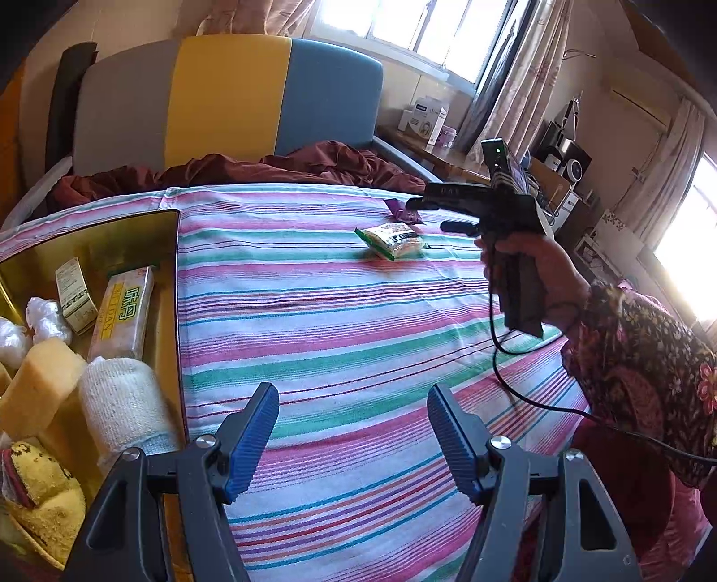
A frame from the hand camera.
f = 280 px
Q1. Give the pixel coordinates of the tricolour headboard. Not visible? Then just say "absent".
A1. (224, 94)

Q2. Looking at this photo, what's the depth of pixel (285, 452)?
A2. 14.8 cm.

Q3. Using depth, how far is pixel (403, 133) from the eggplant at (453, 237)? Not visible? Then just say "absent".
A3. absent

Q4. What is the direct line distance between the gold box at (135, 228) and pixel (350, 272)? Not visible? Then just say "absent".
A4. 22.9 cm.

Q5. Give me the direct distance from pixel (256, 241) to pixel (249, 208).
A5. 7.9 cm.

